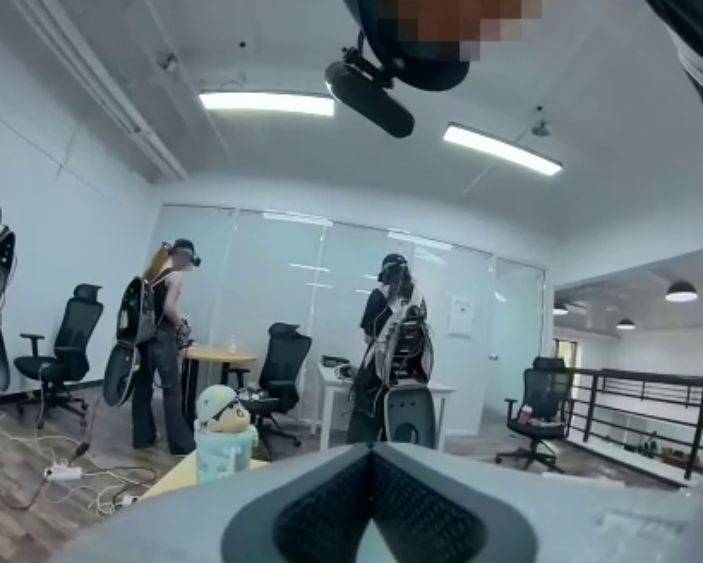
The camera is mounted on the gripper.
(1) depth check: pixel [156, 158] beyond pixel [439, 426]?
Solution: yes
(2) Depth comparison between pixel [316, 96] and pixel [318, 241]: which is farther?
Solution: pixel [318, 241]
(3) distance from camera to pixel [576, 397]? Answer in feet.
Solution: 7.5 feet
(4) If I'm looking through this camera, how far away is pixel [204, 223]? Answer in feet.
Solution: 8.8 feet
